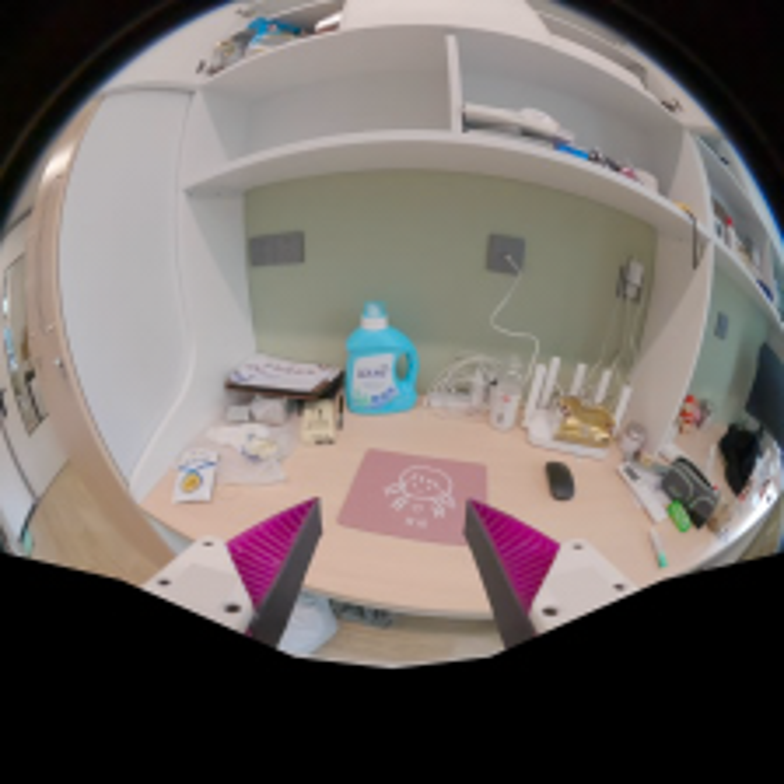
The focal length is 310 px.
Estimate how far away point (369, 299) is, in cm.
76.9
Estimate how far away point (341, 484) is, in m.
0.573
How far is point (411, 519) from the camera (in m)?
0.501
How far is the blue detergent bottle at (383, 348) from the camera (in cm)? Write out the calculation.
Real size ≈ 25.9 cm
Edges: (383, 306), (383, 411)
Apparent size = 411 - 306 = 105 px
Distance from the camera = focal length * real size / apparent size = 310 * 25.9 / 105 = 76.5 cm
